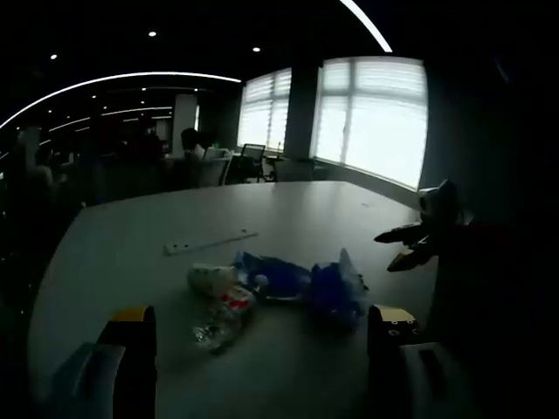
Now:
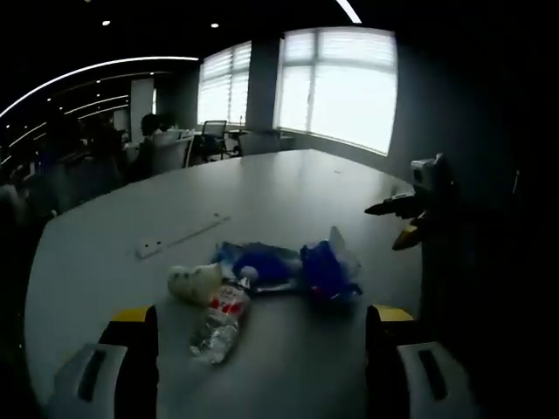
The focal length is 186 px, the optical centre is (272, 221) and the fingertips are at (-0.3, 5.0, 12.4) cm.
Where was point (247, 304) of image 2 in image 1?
[254, 303]
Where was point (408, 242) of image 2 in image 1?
[404, 264]
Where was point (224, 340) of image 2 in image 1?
[228, 330]
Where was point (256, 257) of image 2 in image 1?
[270, 269]
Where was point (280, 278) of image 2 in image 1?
[290, 292]
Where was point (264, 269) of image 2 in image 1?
[275, 279]
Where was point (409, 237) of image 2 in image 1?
[404, 260]
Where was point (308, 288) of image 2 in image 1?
[312, 301]
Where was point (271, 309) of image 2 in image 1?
[276, 315]
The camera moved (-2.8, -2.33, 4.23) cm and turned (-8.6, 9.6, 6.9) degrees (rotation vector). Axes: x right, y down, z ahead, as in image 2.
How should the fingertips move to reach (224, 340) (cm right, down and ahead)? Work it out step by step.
Match in image 1: (228, 330)
Lens distortion: noticeable, but triangulation still works here
With the camera's turn undone = (228, 330) rotated by (8.6, -9.6, -6.9) degrees = (210, 305)
Parallax in y = 305 − 340 = -35 px
Pixels from centre = 305 − 221 = 84 px
Depth = (focal length × move down − pixels from centre × move ahead) / parallax = (186 × (-2.33) − 84 × 4.23) / (-35) = (-433.38 − 355.32) / (-35) = -788.7 / (-35) = 22.5 cm
Right of the camera ≈ -6.9 cm
Down from the camera ≈ 17.3 cm
Offset = (right, down, depth) − fingertips = (-6.9, 17.3, 22.5) − (-0.3, 5.0, 12.4) = (-6.6, 12.3, 10.1) cm
If I closed now, would that point be between the fingertips? no
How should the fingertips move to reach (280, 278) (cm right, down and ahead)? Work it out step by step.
Match in image 1: (290, 292)
Lens distortion: small
With the camera's turn undone = (290, 292) rotated by (8.6, -9.6, -6.9) degrees = (265, 261)
Parallax in y = 261 − 278 = -17 px
Pixels from centre = 261 − 221 = 40 px
Depth = (focal length × move down − pixels from centre × move ahead) / parallax = (186 × (-2.33) − 40 × 4.23) / (-17) = (-433.38 − 169.2) / (-17) = -602.58 / (-17) = 35.4 cm
Right of the camera ≈ 1.7 cm
Down from the camera ≈ 11.3 cm
Offset = (right, down, depth) − fingertips = (1.7, 11.3, 35.4) − (-0.3, 5.0, 12.4) = (2.0, 6.3, 23.0) cm
If I closed now, would that point be between the fingertips? no
